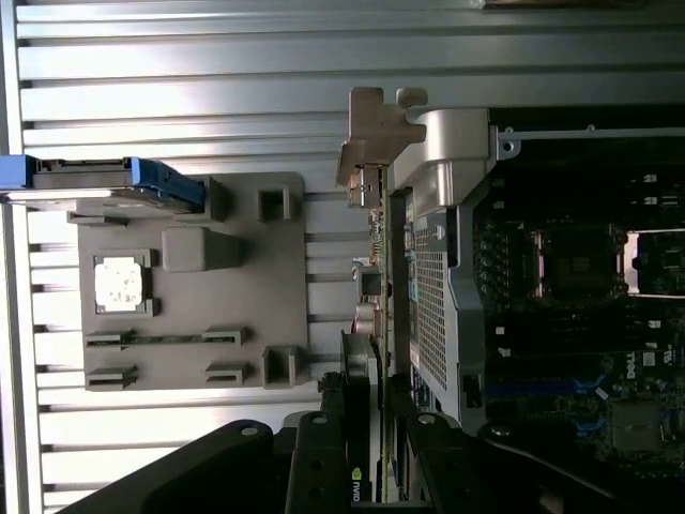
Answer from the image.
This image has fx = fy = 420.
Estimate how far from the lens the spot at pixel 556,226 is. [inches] About 15.6 inches.
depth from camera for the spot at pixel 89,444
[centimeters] 41.9 centimeters, roughly.
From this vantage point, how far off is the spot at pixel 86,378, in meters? Approximately 0.385 meters.
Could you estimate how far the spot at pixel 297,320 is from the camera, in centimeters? Estimated at 41.1 centimeters.
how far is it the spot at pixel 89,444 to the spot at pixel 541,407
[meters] 0.449 meters
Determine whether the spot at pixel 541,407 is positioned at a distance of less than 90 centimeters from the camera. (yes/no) Yes
